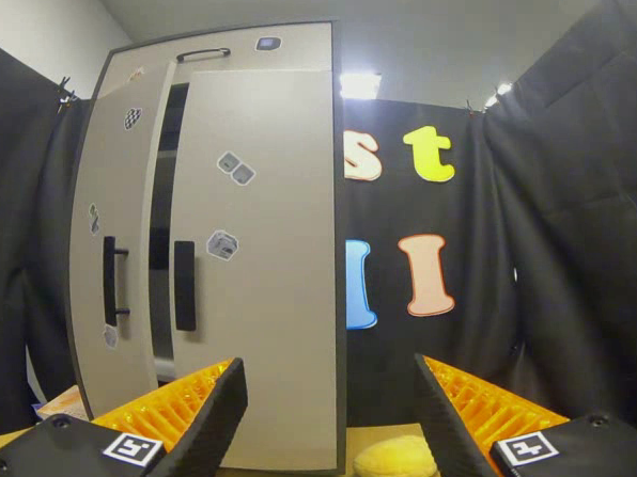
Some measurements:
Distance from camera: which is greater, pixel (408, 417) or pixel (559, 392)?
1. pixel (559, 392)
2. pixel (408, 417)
2
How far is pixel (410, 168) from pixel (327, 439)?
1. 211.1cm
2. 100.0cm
2
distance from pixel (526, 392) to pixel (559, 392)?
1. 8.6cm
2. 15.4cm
2
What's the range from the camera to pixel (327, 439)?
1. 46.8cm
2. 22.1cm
1
